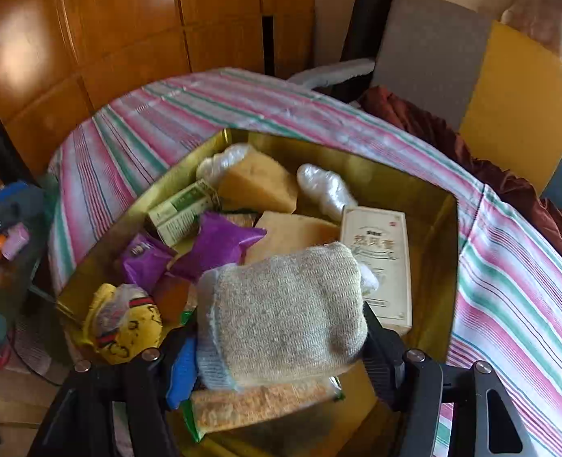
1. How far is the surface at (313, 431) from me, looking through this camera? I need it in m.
0.131 meters
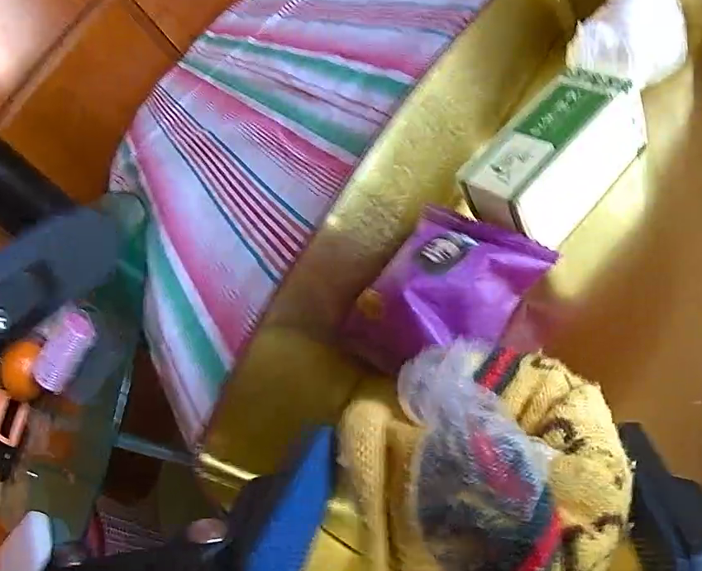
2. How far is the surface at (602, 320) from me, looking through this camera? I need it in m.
0.144 meters
